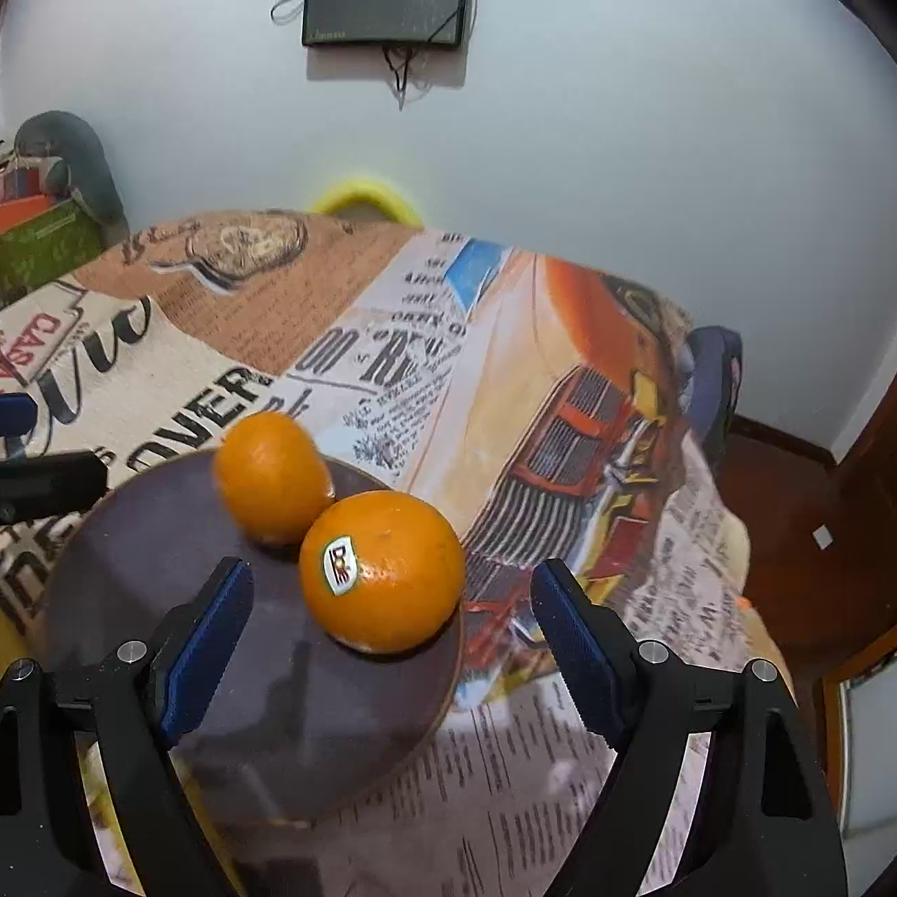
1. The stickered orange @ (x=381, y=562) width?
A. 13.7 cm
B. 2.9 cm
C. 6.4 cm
C.
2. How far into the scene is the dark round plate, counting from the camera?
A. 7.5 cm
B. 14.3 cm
B.
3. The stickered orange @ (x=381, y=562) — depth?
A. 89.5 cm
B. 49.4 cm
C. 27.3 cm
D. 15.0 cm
D.
